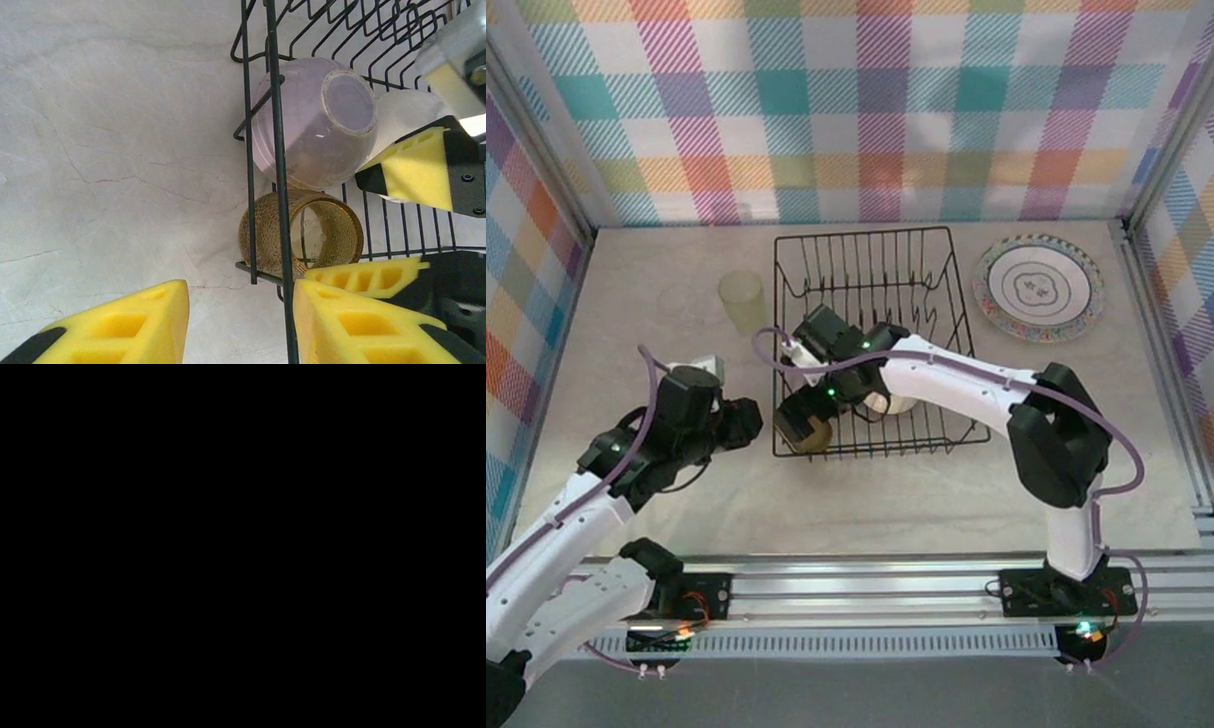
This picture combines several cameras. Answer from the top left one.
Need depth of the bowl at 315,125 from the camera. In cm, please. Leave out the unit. 20.1
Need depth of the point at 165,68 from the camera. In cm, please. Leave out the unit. 25.8
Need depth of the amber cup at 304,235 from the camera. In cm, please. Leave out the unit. 25.4
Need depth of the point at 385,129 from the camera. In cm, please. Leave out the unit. 26.1
